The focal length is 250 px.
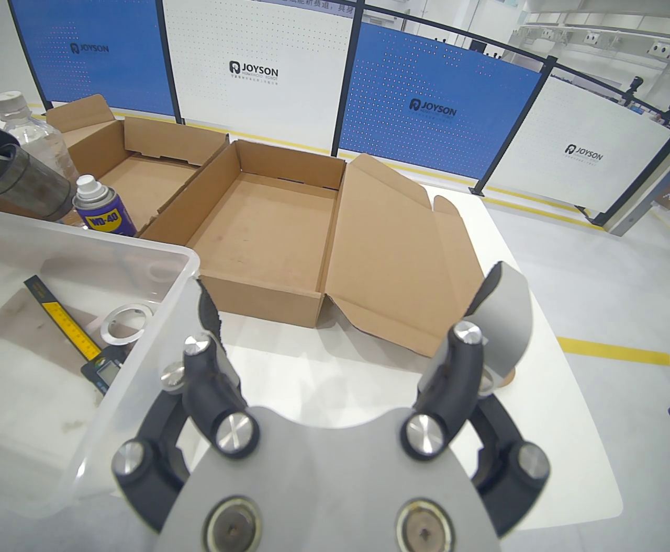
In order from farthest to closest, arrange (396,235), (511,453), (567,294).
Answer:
(567,294) → (396,235) → (511,453)

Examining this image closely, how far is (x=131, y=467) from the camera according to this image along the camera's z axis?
0.056 metres

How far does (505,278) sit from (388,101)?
7.792 feet

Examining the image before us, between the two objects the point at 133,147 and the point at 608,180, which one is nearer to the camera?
the point at 133,147

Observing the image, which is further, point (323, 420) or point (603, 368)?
point (603, 368)

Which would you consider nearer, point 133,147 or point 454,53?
point 133,147

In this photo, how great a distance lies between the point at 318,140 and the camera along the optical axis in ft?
7.562

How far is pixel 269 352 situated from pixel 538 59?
2673 millimetres

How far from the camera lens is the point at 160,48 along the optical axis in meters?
1.871

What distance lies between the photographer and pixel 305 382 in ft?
0.856

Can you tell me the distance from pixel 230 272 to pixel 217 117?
2.521 m

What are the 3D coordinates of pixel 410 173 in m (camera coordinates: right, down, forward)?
(0.740, -0.885, 2.408)

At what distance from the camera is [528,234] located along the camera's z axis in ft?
6.587

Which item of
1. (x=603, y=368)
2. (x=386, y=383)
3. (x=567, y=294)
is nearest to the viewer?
(x=386, y=383)

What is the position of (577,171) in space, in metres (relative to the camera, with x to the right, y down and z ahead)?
(2.225, -0.853, 2.154)

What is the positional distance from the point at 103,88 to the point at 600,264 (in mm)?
4562

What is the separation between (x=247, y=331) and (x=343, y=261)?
0.137m

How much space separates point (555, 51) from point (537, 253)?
2245mm

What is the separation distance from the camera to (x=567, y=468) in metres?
0.235

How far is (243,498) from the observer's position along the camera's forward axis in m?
0.047

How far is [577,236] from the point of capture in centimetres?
213.4

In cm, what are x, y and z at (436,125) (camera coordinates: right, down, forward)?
(87.5, -118.5, 209.6)

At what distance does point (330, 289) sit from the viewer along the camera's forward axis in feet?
0.860
